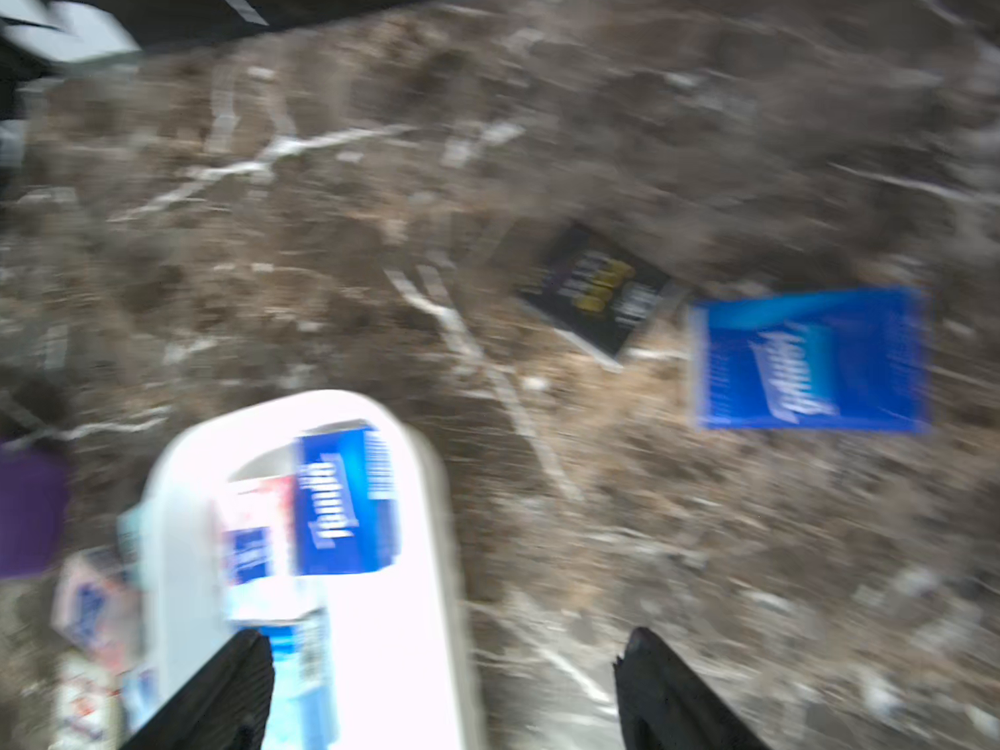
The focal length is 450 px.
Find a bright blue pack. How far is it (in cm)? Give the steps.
Location: (810, 361)
Endpoints: (808, 293), (812, 429)
Size in pixels = √((812 − 808)² + (429 − 293)²) = 136 px
Physical size ≈ 5.1 cm
Depth = focal length × physical size ÷ size in pixels = 450 × 5.1 ÷ 136 = 16.9 cm
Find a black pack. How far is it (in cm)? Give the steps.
Location: (591, 291)
Endpoints: (546, 257), (644, 321)
Size in pixels = √((644 − 546)² + (321 − 257)²) = 117 px
Physical size ≈ 5.6 cm
Depth = focal length × physical size ÷ size in pixels = 450 × 5.6 ÷ 117 = 21.5 cm
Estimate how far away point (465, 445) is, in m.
0.255
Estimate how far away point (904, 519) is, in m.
0.185
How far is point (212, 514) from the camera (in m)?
0.270
